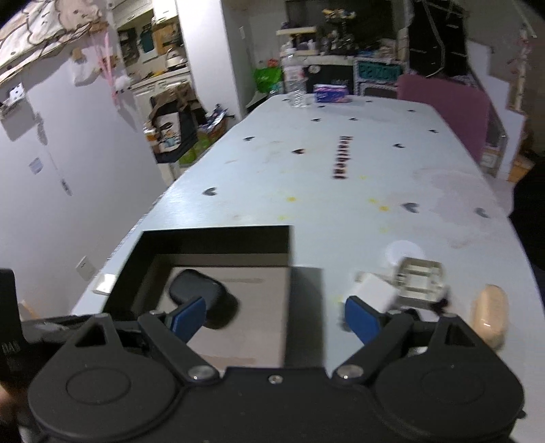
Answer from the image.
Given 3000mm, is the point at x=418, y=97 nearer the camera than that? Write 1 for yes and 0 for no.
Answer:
1
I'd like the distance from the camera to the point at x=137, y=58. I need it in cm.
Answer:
220.9cm
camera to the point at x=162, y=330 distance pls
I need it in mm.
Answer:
72mm
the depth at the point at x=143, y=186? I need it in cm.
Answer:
125.8cm
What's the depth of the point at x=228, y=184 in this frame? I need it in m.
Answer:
0.487m
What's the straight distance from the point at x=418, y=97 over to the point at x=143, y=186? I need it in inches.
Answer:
72.2in
